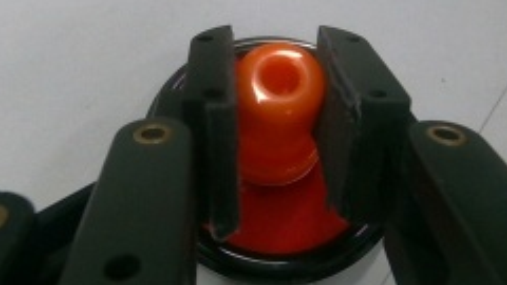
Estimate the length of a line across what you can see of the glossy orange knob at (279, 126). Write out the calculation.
Physical size ~ 3.2 cm
Edge pixels: (279, 43), (279, 184)
Size in pixels = 184 - 43 = 141 px
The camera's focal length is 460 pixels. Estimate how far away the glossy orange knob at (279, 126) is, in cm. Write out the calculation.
Distance from the camera = focal length * physical size / size in pixels = 460 * 3.2 / 141 = 10.4 cm
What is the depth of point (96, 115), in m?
0.132
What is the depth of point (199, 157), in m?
0.082
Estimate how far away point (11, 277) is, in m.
0.054
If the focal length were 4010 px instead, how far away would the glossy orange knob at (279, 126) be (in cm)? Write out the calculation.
Distance from the camera = focal length * physical size / size in pixels = 4010 * 3.2 / 141 = 91.0 cm
